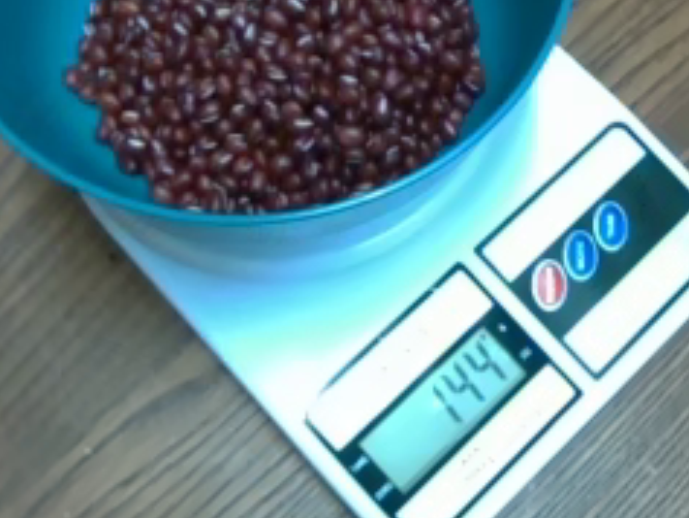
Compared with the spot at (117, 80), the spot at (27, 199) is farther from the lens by 46 mm.
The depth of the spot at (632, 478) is 294 mm.
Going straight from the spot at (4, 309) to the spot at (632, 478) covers 210 mm.
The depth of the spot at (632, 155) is 305 mm.
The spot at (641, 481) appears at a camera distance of 293 mm.
